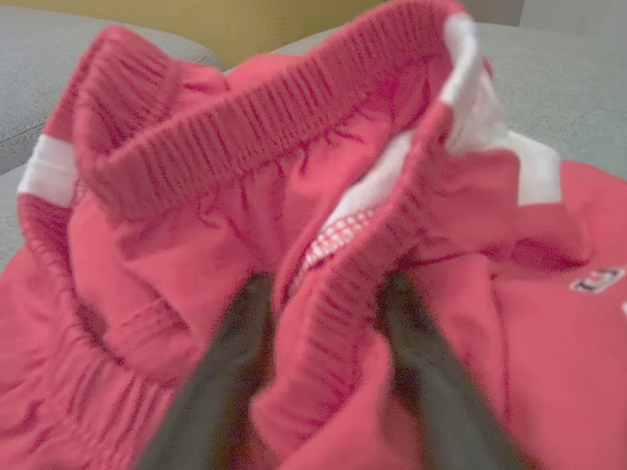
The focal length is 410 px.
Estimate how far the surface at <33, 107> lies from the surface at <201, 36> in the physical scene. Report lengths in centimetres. 30
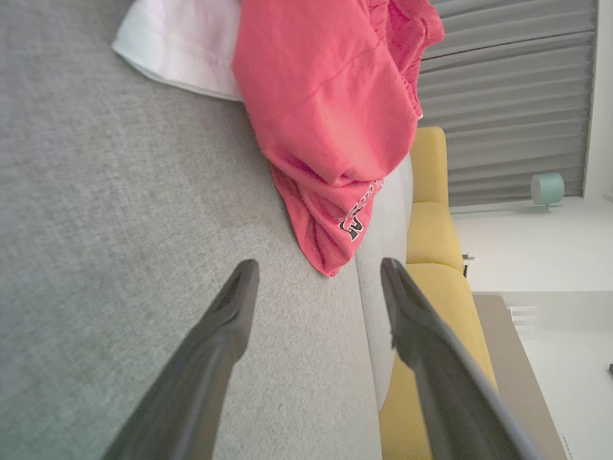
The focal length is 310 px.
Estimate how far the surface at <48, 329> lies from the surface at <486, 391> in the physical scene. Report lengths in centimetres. 12
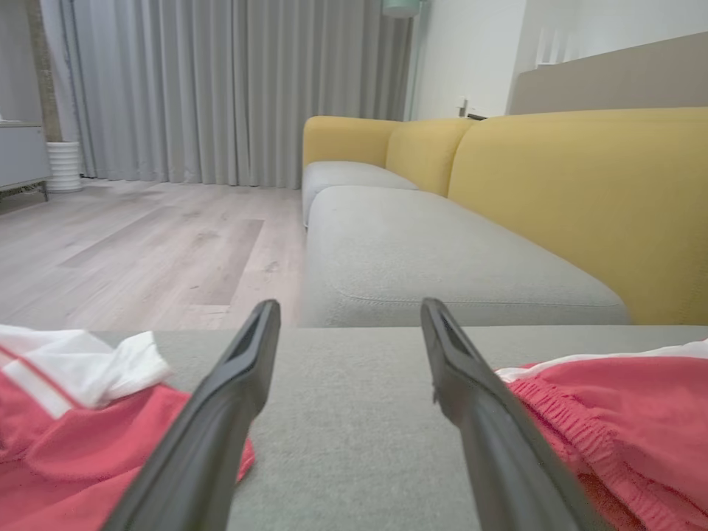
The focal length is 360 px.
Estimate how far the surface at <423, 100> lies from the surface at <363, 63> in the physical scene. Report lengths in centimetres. 81
